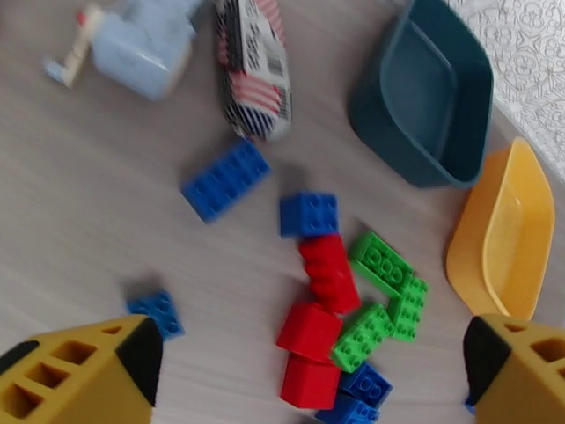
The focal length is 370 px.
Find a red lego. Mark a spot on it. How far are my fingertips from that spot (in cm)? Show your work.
Where the fingertips would meet: at (307, 353), depth ≈ 9.0 cm
Red lego: at (327, 267), depth ≈ 27.8 cm
Ahead = object depth - fingertip depth = 27.8 - 9.0 = 18.8 cm
Right of the fingertips ≈ 2.0 cm
Down from the fingertips ≈ 2.5 cm
Straight-line distance = sqrt(ahead^2 + right^2 + down^2) = sqrt(18.8^2 + 2.0^2 + 2.5^2) = 19.1 cm
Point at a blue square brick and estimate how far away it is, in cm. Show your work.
Pixel: (307, 214)
Opposite edges: (280, 214), (337, 214)
Size in pixels = 337 - 280 = 57 px
Physical size ≈ 4.4 cm
Distance from the camera = focal length * physical size / size in pixels = 370 * 4.4 / 57 = 28.6 cm
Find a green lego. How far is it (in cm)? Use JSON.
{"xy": [383, 267], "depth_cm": 32.6}
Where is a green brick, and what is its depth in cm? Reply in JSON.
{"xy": [366, 331], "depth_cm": 29.7}
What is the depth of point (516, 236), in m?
0.49
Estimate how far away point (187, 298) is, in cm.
24.7
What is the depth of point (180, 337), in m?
0.24
